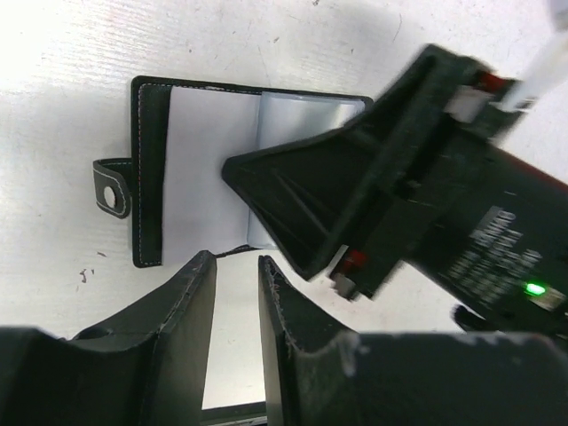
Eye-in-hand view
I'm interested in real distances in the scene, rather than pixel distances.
Straight-line distance, the spot at (146,239) to the spot at (453,279): 6.1 inches.
The spot at (117,235) has a depth from the camera of 8.4 inches.
The camera's distance to the spot at (487,70) comes out to 5.5 inches.
